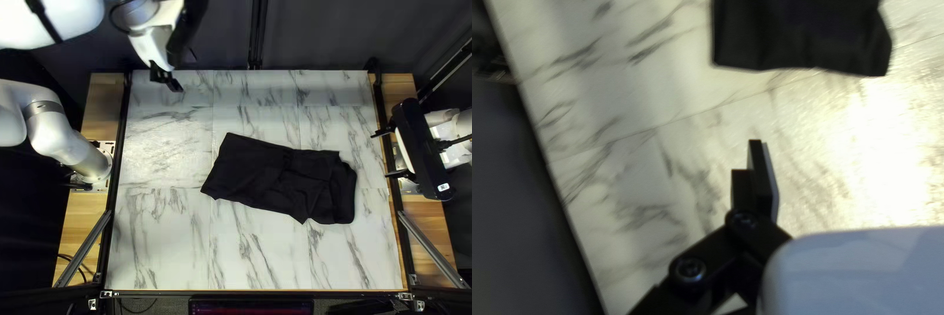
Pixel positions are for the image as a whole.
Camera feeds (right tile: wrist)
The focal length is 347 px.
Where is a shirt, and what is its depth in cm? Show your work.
Position in the image: (800, 25)
Edge pixels: (712, 26), (885, 26)
Size in pixels = 885 - 712 = 173 px
Real size ≈ 22.7 cm
Distance from the camera = focal length * real size / size in pixels = 347 * 22.7 / 173 = 45.5 cm
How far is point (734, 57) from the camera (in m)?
0.47
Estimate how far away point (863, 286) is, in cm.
7.0
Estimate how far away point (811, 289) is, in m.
0.07
